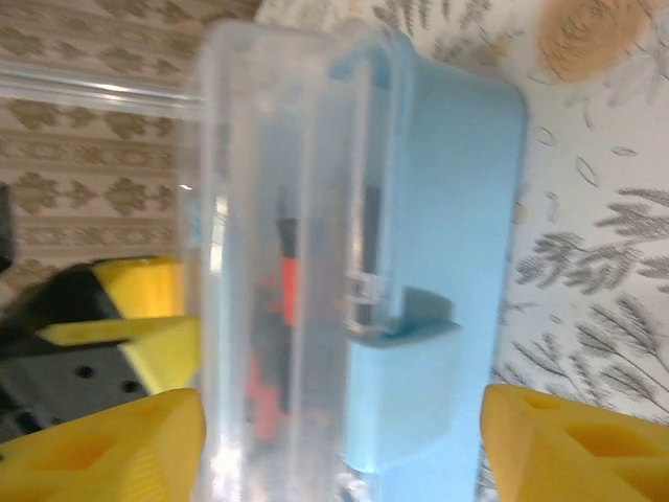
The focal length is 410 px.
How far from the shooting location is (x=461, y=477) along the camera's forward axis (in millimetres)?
197

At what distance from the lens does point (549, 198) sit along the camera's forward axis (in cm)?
16.7

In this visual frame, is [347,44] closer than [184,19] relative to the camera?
Yes

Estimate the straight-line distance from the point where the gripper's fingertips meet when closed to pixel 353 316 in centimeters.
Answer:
5.4

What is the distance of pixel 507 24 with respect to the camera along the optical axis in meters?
0.183

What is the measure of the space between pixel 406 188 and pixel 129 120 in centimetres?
74.0

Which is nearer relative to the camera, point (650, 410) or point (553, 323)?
point (650, 410)

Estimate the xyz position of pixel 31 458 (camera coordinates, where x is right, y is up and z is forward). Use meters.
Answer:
(-0.047, -0.032, 0.062)

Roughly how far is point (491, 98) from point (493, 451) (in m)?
0.132

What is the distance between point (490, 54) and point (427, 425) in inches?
6.62

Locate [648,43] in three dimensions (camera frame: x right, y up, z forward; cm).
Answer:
(10.3, 6.9, 13.4)

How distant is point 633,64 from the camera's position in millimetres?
138

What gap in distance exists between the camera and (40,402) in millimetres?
162

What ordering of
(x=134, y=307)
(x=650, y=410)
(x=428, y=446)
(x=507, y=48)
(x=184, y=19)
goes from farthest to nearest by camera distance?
(x=184, y=19) → (x=134, y=307) → (x=507, y=48) → (x=428, y=446) → (x=650, y=410)

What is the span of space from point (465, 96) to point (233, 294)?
0.113 m

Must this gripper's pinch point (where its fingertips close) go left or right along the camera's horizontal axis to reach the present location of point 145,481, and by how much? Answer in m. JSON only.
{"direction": "left", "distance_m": 0.033}

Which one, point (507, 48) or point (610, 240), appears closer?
point (610, 240)

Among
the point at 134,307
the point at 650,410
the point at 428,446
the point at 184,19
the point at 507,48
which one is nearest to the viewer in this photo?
the point at 650,410

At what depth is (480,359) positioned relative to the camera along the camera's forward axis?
0.185 metres

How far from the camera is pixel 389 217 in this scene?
14.0 cm

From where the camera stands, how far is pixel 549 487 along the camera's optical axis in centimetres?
6.6

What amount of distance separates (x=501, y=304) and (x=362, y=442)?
0.092 m

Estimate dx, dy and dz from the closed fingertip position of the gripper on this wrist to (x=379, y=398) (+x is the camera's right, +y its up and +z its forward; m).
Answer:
(0.014, -0.016, 0.048)

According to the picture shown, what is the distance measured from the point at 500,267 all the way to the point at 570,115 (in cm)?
6.7

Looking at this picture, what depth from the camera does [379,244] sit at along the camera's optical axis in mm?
142

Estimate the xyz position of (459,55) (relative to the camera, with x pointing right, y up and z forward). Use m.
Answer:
(0.063, 0.101, 0.210)

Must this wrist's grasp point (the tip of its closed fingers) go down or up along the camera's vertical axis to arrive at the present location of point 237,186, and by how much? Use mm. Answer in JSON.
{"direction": "up", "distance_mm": 58}
